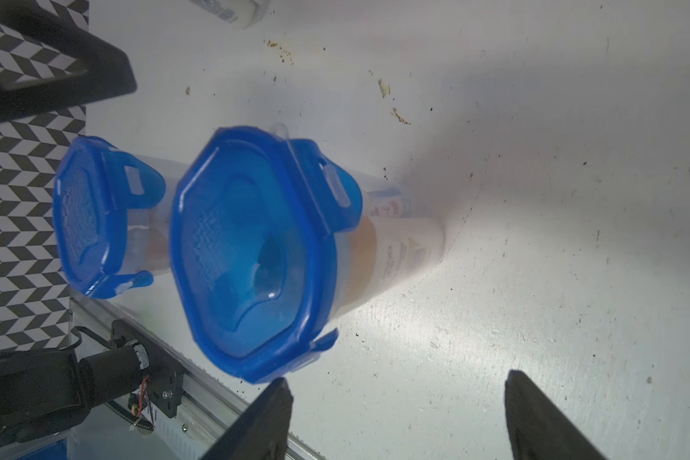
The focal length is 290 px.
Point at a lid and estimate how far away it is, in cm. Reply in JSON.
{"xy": [263, 201], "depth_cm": 10.3}
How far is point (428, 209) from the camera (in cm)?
22.0
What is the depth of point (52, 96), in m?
0.124
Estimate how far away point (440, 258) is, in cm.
21.4
